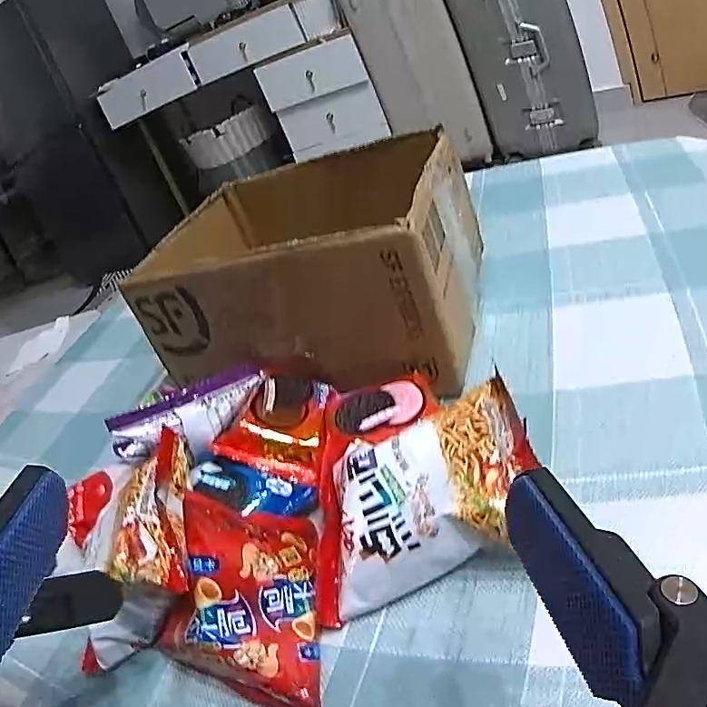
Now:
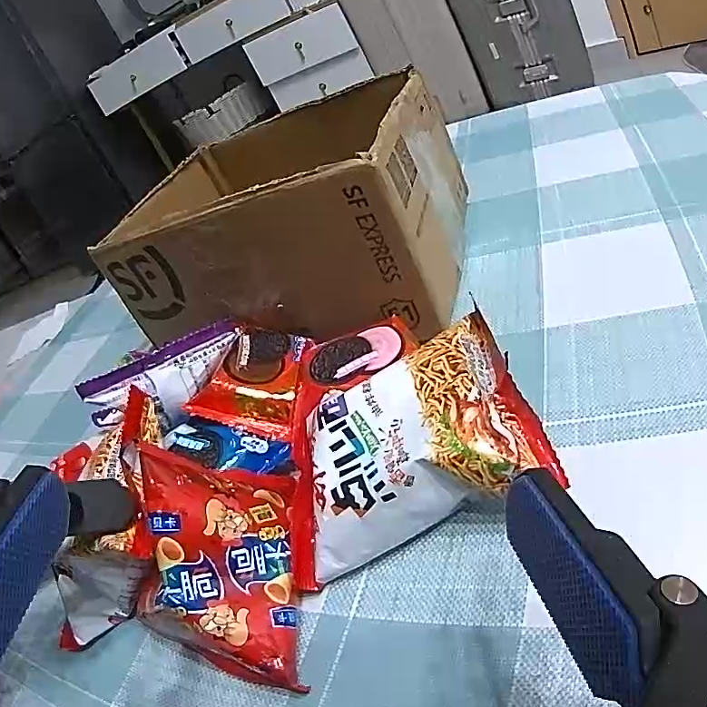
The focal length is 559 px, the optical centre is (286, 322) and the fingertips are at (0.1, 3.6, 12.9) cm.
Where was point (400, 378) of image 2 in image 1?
[426, 437]
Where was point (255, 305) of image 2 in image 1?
[280, 350]
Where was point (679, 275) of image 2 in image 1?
[679, 346]
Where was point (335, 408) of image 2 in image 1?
[365, 461]
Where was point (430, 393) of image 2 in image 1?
[455, 453]
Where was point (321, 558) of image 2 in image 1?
[346, 598]
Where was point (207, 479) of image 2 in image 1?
[241, 523]
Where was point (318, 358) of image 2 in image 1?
[342, 408]
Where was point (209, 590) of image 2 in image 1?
[243, 627]
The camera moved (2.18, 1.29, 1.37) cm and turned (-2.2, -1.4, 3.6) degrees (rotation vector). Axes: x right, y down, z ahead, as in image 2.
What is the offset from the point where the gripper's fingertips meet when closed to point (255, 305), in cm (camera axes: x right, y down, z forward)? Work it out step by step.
Match in image 1: (280, 350)
Lens distortion: small
With the camera's turn undone = (280, 350) rotated by (2.2, 1.4, -3.6) degrees = (295, 328)
Disparity in x = 295 - 255 = 40 px
Pixels from centre = 295 - 286 = 9 px
Depth = (focal length * move right - pixels from centre * move ahead) / disparity = (559 * 2.18 - 9 * 1.37) / 40 = (1218.62 - 12.33) / 40 = 1206.29 / 40 = 30.2 cm
Right of the camera = (x - centre x) * depth / focal length = (255 - 286) * 30.2 / 559 = -1.7 cm
Down from the camera = (y - centre y) * depth / focal length = (305 - 322) * 30.2 / 559 = -0.9 cm
From the fingertips = (right, down, depth) - fingertips = (-1.7, -0.9, 30.2) - (0.1, 3.6, 12.9) = (-1.8, -4.5, 17.3) cm
Would the fingertips close on that exact spot? no
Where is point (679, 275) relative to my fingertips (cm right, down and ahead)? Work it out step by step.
Match in image 1: (679, 346)
Lens distortion: too large to triangulate
Estimated depth ≈ 21.9 cm
Right of the camera ≈ 18.9 cm
Down from the camera ≈ -2.3 cm
From the fingertips = (right, down, depth) - fingertips = (18.9, -2.3, 21.9) - (0.1, 3.6, 12.9) = (18.8, -5.9, 9.0) cm
Would the fingertips close on that exact spot? no
